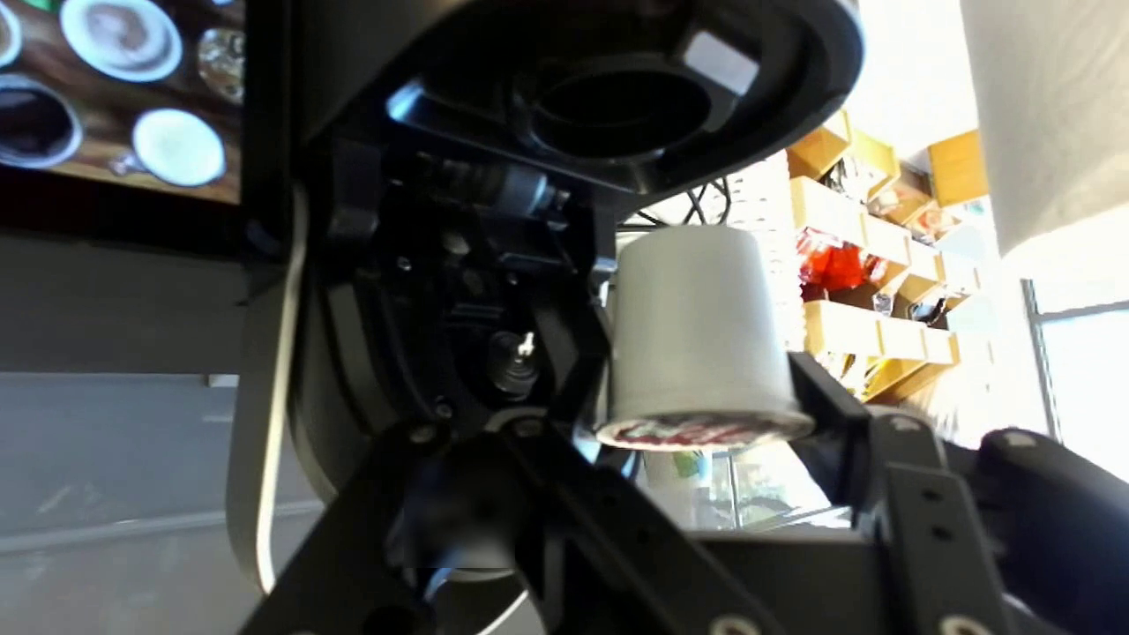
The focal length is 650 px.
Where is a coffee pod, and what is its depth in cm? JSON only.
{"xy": [703, 398], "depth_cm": 13.3}
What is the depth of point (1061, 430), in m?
3.14
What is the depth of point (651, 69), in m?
0.14
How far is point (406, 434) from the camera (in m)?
0.12
